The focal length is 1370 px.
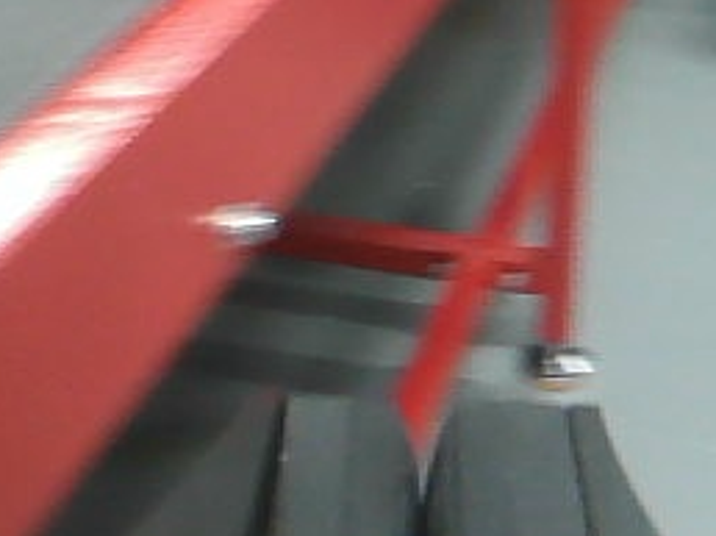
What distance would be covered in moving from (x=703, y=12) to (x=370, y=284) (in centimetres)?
103.2

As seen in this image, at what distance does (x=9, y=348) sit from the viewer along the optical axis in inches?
14.48

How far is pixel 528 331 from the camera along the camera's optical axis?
164.4 centimetres

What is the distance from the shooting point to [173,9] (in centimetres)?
51.4

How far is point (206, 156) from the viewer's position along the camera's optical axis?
48.2 centimetres

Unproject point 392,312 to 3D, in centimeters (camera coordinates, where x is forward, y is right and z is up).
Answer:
(172.0, 4.3, -5.5)

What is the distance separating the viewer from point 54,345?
15.33 inches

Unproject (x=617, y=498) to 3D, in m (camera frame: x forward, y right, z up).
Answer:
(0.104, 0.020, -0.017)

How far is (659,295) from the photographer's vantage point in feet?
5.604

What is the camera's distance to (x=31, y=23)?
1.712 ft

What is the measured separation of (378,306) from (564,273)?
31.5cm

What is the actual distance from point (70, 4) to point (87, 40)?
0.038 metres

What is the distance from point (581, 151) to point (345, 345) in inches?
16.07

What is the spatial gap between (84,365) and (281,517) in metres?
0.316

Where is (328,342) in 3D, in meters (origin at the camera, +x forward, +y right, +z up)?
(1.673, -0.035, -0.090)

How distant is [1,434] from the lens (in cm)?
37.5

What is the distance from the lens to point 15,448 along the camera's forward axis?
0.386 m
